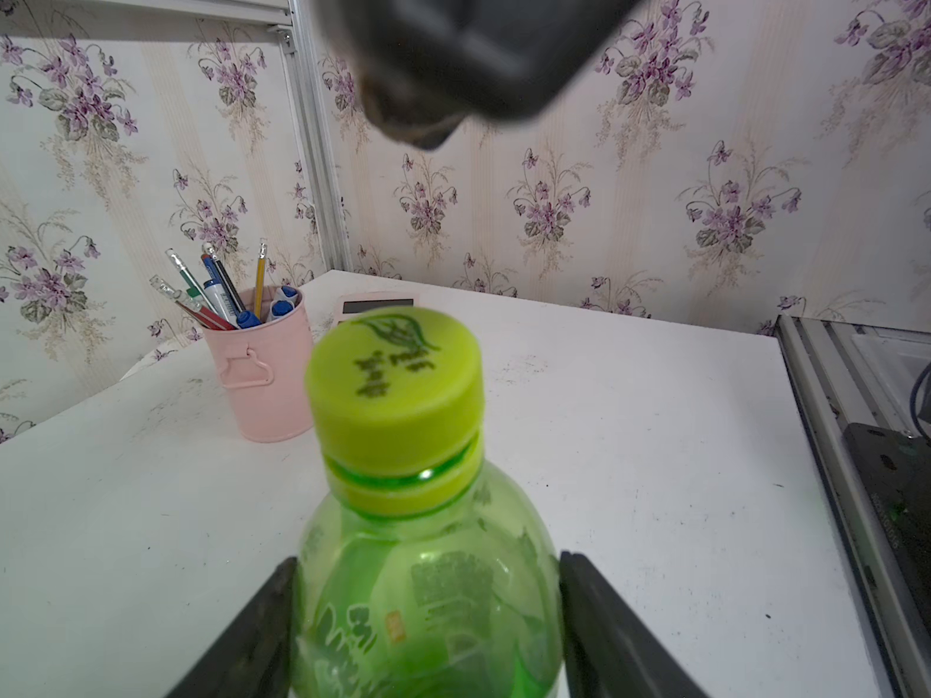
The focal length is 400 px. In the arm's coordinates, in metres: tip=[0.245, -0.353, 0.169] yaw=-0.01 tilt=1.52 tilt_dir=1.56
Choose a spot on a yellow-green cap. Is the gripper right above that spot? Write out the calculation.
Yellow-green cap: pixel (395, 388)
Where the gripper would land: (437, 574)
Error right in the picture ≈ -0.004 m
Error up in the picture ≈ -0.005 m (measured parallel to the ground, though from here the point appears above the landing spot)
Picture right, in the arm's axes = (cos(yaw), sin(yaw)) = (cos(-0.01), sin(-0.01)) = (1.000, -0.010)
Picture up, in the arm's axes = (-sin(yaw), cos(yaw)) = (0.010, 1.000)
Move = error right × picture right + error up × picture up = -0.004 × (1.000, -0.010) + (-0.005) × (0.010, 1.000) = (-0.004, -0.005) m
Goal = tip + move = (0.245, -0.353) + (-0.004, -0.005) = (0.241, -0.358) m
Length of the move = √((-0.004)² + (-0.005)²) = 0.006 m
Lined up (within 0.02 m)? 0.006 < 0.02, so yes
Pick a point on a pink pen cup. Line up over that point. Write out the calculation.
Pink pen cup: pixel (259, 373)
Where the gripper would land: (437, 574)
Error right in the picture ≈ -0.159 m
Error up in the picture ≈ 0.235 m
Picture right, in the arm's axes = (cos(yaw), sin(yaw)) = (cos(-0.01), sin(-0.01)) = (1.000, -0.010)
Picture up, in the arm's axes = (-sin(yaw), cos(yaw)) = (0.010, 1.000)
Move = error right × picture right + error up × picture up = -0.159 × (1.000, -0.010) + 0.235 × (0.010, 1.000) = (-0.157, 0.237) m
Goal = tip + move = (0.245, -0.353) + (-0.157, 0.237) = (0.088, -0.116) m
Length of the move = √((-0.157)² + 0.237²) = 0.284 m
Lined up already (within 0.02 m)? 0.284 ≥ 0.02, so no
